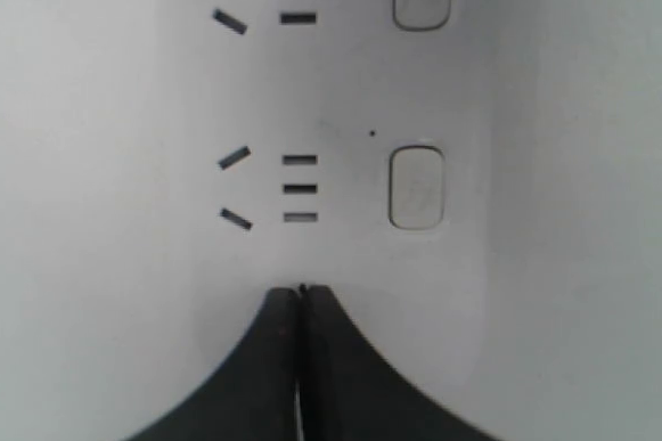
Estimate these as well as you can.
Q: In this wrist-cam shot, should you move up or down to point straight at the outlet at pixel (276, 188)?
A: Up.
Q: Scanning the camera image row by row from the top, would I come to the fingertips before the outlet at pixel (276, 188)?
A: No.
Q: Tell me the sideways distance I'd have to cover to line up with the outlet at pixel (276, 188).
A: Left: 0.2 inches.
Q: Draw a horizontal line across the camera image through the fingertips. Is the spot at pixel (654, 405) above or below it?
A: Below.
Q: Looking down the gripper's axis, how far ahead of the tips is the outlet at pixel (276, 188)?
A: 0.7 inches.
